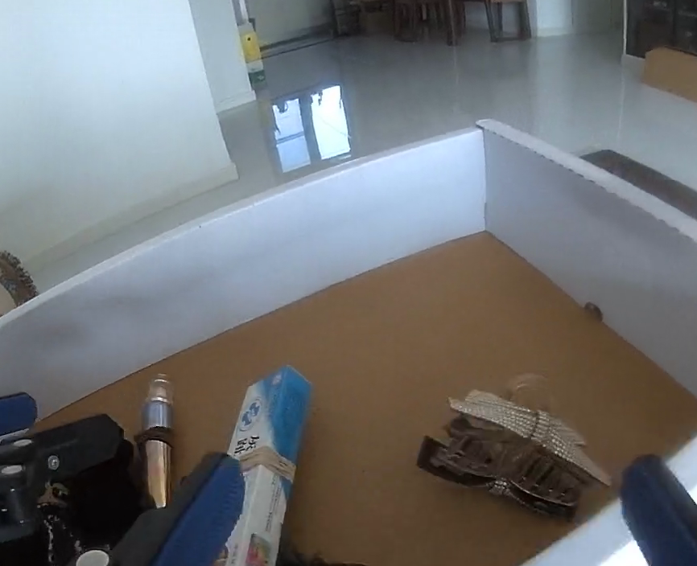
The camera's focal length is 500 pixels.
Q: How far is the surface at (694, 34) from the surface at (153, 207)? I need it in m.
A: About 3.09 m.
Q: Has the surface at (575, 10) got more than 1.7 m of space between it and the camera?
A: Yes.
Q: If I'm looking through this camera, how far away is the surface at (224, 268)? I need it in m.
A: About 0.36 m.
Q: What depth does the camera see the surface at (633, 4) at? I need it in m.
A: About 2.51 m.
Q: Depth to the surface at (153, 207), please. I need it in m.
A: About 1.95 m.
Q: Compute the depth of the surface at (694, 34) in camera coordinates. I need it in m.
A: About 2.18 m.
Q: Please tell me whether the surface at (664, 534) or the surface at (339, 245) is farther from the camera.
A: The surface at (339, 245).
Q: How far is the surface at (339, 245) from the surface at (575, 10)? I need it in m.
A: About 4.43 m.
